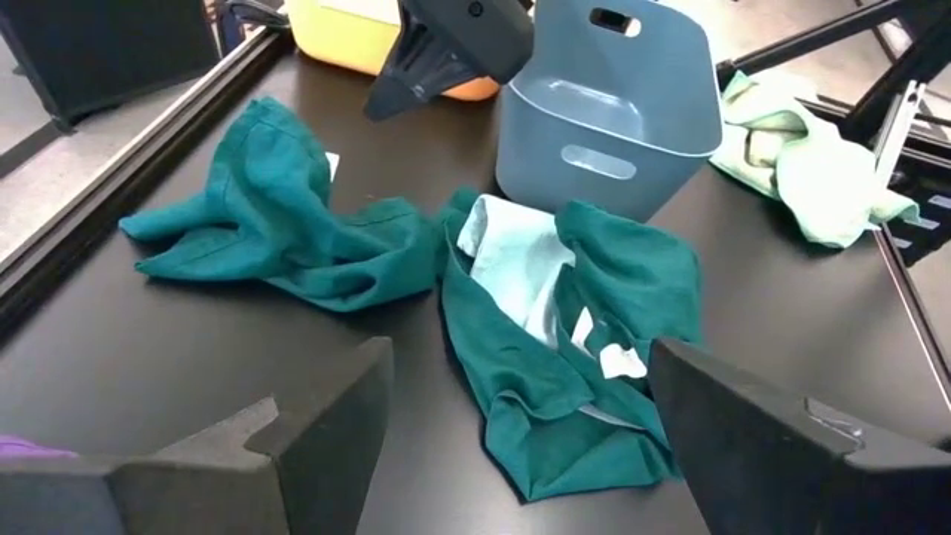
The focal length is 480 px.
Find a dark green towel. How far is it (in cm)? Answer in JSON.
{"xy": [562, 452], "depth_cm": 31.4}
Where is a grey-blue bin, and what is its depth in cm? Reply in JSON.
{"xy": [592, 161], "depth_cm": 38.1}
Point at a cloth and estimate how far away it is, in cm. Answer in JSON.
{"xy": [783, 153], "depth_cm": 54.5}
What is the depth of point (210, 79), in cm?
47.1
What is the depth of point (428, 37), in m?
0.234
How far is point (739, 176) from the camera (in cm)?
55.1
